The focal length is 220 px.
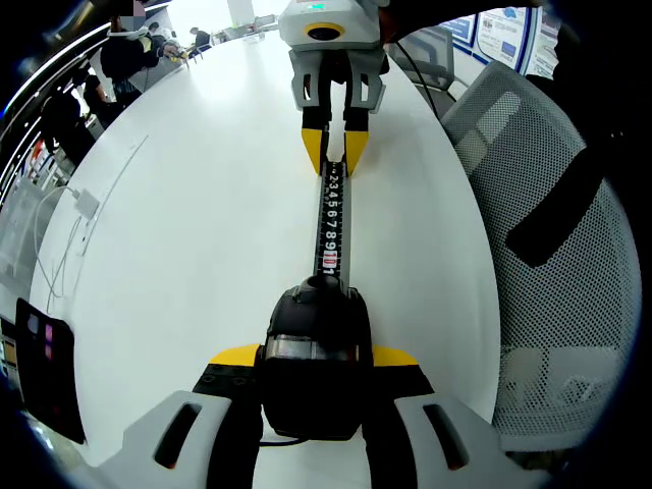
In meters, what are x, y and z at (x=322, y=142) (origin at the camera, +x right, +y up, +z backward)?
(0.001, 0.104, -0.192)

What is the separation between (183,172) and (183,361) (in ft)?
0.776

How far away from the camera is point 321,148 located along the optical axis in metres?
0.196

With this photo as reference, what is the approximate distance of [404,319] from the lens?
0.162 metres

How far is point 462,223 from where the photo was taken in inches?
7.63

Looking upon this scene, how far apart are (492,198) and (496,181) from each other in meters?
0.023

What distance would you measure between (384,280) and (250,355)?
124 mm

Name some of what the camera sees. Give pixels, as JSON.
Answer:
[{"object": "mesh chair", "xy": [550, 265]}]

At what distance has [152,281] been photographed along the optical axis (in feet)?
0.578

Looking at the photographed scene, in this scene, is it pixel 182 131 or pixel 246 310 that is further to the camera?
pixel 182 131

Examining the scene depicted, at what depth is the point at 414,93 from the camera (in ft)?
1.034

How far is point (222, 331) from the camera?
0.159m

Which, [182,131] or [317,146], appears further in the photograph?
[182,131]

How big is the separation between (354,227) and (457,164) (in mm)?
179

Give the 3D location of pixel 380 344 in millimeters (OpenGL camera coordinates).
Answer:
(47, -77, -156)

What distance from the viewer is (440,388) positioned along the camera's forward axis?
0.134 metres

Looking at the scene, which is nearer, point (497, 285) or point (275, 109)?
point (497, 285)

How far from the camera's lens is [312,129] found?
185mm
